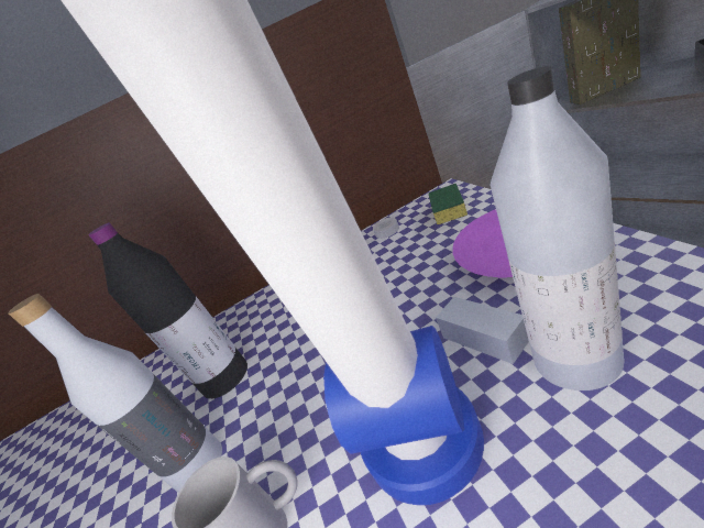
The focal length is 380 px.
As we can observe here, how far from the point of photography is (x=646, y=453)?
33.3cm

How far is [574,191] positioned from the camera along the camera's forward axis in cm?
28.5

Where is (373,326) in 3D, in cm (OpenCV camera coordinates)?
(1.6, 4.5, 28.1)

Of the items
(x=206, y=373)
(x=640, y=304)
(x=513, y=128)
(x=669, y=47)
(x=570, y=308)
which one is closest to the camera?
(x=513, y=128)

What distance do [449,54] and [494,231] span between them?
2.392 ft

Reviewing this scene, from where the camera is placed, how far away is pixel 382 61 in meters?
0.88

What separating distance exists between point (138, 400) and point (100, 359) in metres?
0.06

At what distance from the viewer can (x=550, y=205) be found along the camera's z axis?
0.29 metres

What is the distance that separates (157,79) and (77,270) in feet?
2.65

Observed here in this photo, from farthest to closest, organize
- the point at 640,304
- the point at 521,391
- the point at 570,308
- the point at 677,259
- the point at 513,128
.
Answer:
1. the point at 677,259
2. the point at 640,304
3. the point at 521,391
4. the point at 570,308
5. the point at 513,128

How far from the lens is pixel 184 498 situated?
1.244 feet

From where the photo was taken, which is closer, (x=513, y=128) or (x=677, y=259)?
(x=513, y=128)

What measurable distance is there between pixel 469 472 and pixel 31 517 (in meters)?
0.66

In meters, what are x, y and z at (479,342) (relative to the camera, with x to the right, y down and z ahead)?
(0.159, 0.098, 0.481)

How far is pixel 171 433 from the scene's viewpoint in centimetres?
46.5

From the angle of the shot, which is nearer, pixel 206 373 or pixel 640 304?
pixel 640 304

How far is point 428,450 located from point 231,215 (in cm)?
29.2

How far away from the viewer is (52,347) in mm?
398

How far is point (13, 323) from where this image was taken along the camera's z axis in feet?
2.63

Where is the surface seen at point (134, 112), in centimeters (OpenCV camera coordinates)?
(-42.3, -29.4, 74.7)

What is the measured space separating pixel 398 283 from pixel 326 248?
46.4 cm

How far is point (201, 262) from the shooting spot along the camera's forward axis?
894mm
